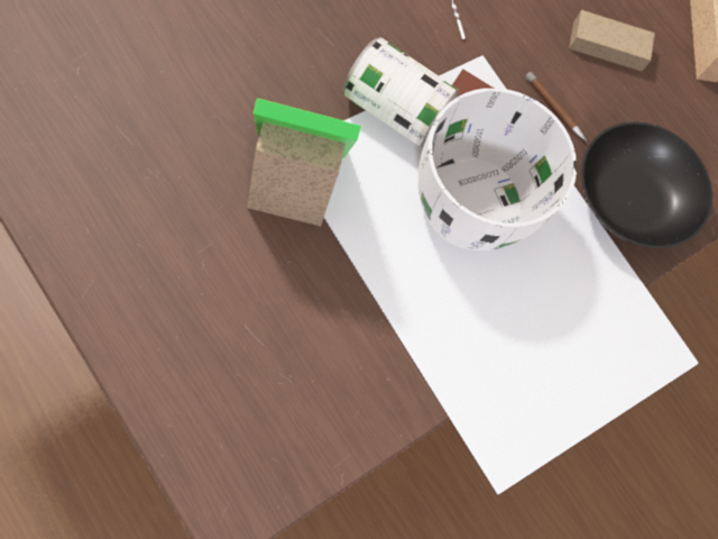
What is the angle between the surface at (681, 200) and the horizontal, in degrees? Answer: 39
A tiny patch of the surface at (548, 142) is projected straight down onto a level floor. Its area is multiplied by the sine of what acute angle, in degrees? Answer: 3
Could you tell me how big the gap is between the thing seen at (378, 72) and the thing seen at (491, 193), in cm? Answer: 0.6
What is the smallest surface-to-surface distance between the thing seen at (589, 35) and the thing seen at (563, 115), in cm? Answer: 6.6
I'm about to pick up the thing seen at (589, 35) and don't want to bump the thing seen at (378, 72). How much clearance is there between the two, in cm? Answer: 18.5
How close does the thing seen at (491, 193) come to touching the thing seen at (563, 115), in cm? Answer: 9.4
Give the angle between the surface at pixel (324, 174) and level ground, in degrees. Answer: 90
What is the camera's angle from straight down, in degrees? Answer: 22
